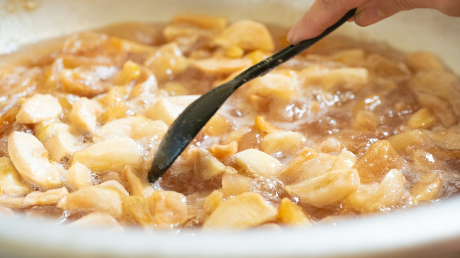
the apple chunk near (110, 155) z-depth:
39 centimetres.
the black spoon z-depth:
38 centimetres.
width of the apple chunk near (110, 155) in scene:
2 centimetres.
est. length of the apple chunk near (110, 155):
4 centimetres.
